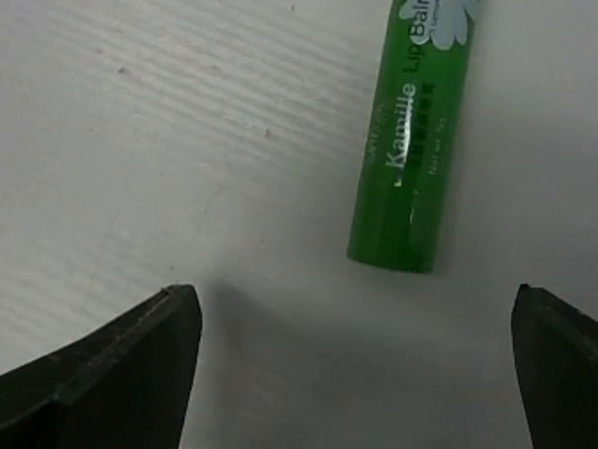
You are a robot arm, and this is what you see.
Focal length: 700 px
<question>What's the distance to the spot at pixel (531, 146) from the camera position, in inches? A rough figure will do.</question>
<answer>The camera is 6 in from the spot at pixel (531, 146).</answer>
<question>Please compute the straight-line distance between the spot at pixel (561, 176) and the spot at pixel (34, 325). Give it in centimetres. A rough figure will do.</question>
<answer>~13 cm</answer>
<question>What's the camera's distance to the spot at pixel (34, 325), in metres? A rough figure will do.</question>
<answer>I'd estimate 0.17 m.</answer>
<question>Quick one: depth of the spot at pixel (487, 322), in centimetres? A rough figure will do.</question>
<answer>Depth: 16 cm.</answer>
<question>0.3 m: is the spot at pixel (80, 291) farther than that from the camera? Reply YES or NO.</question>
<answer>NO</answer>
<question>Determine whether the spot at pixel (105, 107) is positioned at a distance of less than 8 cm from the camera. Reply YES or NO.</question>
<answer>NO</answer>
